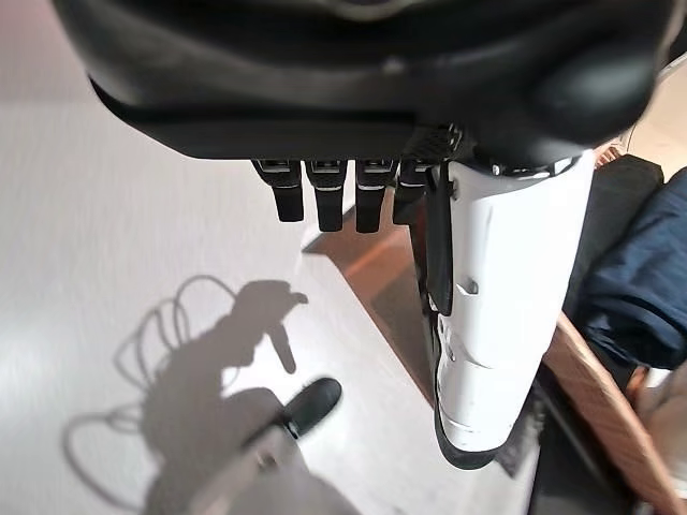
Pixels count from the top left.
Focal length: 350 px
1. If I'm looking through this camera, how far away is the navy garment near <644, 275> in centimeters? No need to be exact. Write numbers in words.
thirty-seven centimetres
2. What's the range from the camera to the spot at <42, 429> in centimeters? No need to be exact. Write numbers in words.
forty-two centimetres
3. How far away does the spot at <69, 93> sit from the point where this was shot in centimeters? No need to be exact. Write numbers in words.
fifty-seven centimetres
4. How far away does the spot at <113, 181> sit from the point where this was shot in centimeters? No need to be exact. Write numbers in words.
fifty-four centimetres
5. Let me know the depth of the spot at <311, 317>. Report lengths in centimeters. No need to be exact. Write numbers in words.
fifty-five centimetres
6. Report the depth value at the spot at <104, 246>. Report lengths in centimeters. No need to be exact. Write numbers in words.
fifty centimetres
